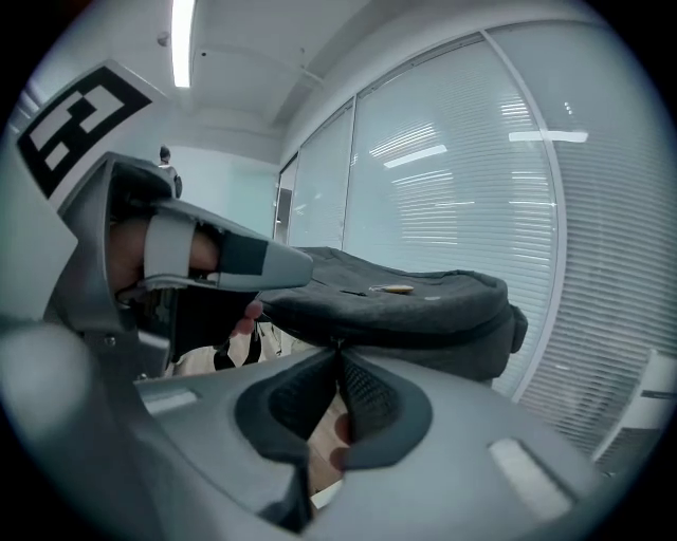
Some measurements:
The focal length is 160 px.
[request] The spot at (282, 125) — depth?
[reply] Approx. 2.438 meters
[request] The spot at (347, 169) — depth?
[reply] Approx. 1.076 meters
[request] The spot at (239, 136) — depth?
[reply] Approx. 2.047 meters
[request] The spot at (287, 254) — depth?
[reply] Approx. 0.091 meters
[request] The spot at (245, 172) — depth?
[reply] Approx. 2.254 meters
[request] The spot at (400, 170) — depth?
[reply] Approx. 0.748 meters
